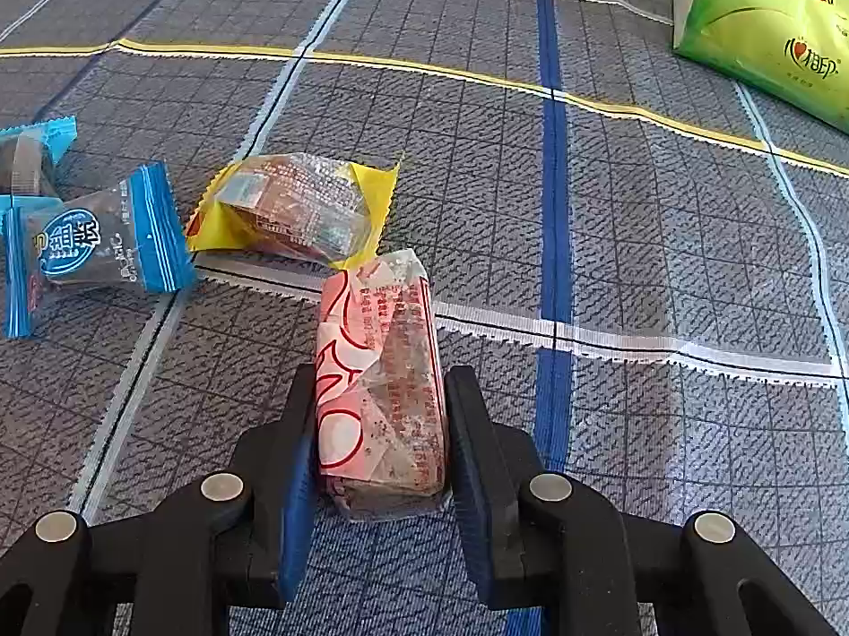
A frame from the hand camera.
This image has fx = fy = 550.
The yellow packet at (294, 208) from the checked tablecloth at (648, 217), distance, in cm?
Roughly 11.3 cm in a straight line.
how wide the red-and-white wrapped bar is, in cm?
Roughly 2.4 cm.
Which of the two, the green tissue pack or the red-and-white wrapped bar, is further from the camera?
I think the green tissue pack.
Along its longest axis, how long is the yellow packet, in cm?
Around 5.0 cm, longest side.
